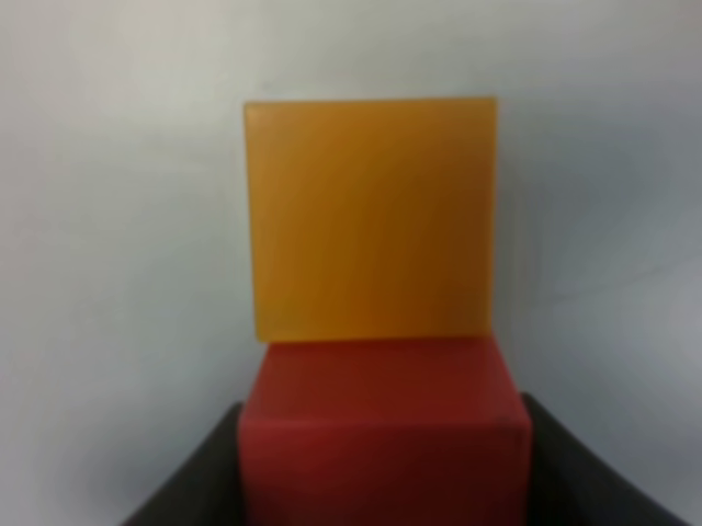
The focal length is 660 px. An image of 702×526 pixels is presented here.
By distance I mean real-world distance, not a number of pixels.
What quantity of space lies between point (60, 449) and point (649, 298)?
145 mm

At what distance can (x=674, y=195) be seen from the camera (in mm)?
157

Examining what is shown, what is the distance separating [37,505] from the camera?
8.3 centimetres

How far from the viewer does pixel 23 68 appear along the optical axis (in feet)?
0.45

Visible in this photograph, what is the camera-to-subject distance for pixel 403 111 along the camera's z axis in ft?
0.38

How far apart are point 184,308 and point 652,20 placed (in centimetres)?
12.3

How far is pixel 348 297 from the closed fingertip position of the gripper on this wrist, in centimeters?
2.6

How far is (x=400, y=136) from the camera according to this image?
11.6 cm

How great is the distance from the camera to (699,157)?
0.510 feet

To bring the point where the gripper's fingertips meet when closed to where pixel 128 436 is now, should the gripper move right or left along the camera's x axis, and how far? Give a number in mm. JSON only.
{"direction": "left", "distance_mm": 39}

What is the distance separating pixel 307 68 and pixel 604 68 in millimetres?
66

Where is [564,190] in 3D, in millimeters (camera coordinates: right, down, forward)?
(50, -18, 155)

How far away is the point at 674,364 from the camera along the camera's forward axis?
0.17 metres

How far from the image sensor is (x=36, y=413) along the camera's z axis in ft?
0.51

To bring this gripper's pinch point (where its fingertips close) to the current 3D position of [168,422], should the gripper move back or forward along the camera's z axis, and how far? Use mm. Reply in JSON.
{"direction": "forward", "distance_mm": 38}

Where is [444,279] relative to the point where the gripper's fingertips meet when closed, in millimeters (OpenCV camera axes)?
(13, -28, 3)

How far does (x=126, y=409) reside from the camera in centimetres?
15.6

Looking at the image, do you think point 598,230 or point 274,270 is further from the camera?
point 598,230

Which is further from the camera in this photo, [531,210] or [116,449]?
[531,210]

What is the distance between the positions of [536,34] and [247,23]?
0.06 meters

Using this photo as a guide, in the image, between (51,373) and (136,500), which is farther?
(51,373)

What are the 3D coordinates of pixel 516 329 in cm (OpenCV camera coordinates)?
(4.1, 1.5, 16.1)

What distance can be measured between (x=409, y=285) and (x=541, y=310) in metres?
0.05

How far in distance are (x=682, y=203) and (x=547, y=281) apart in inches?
1.42

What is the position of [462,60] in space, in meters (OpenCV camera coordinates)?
(0.025, -0.046, 0.146)
